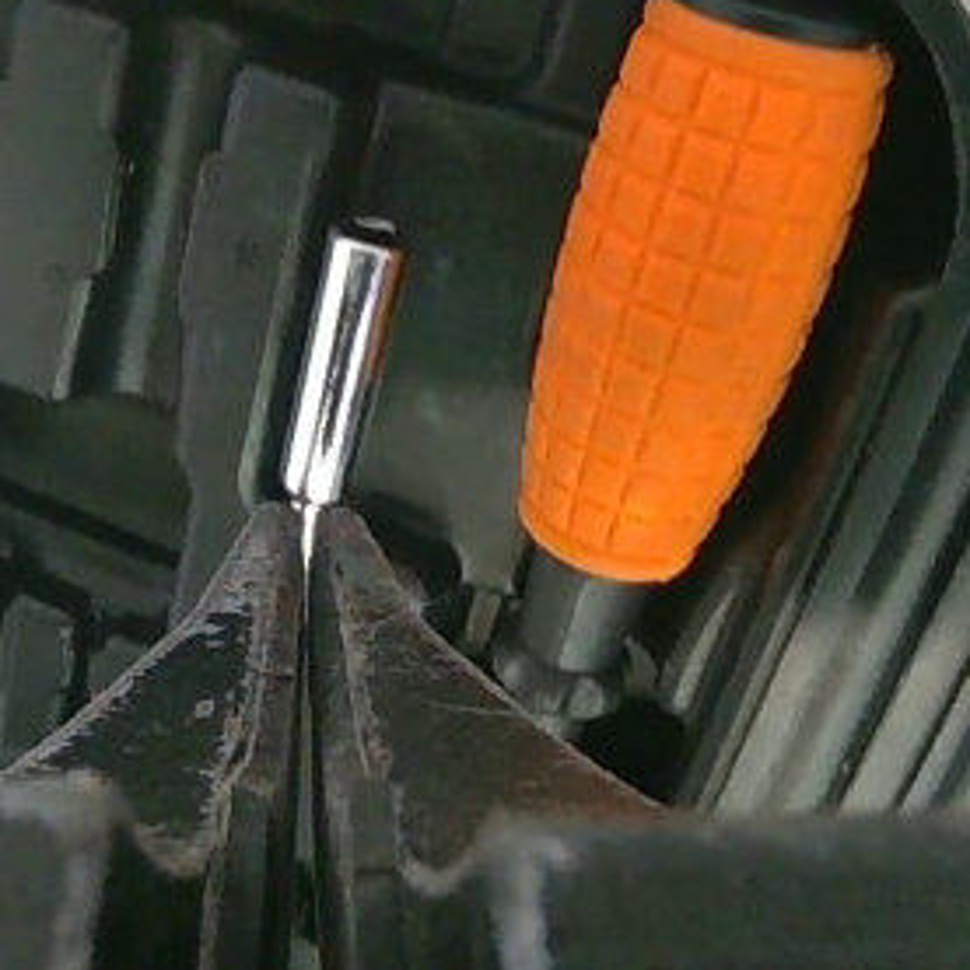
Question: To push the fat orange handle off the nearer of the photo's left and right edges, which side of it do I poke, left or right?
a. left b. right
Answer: a

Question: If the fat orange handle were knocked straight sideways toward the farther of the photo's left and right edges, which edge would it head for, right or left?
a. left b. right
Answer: a

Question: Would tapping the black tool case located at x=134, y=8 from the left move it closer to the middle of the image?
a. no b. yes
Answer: b

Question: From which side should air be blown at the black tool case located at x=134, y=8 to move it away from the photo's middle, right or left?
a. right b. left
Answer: a

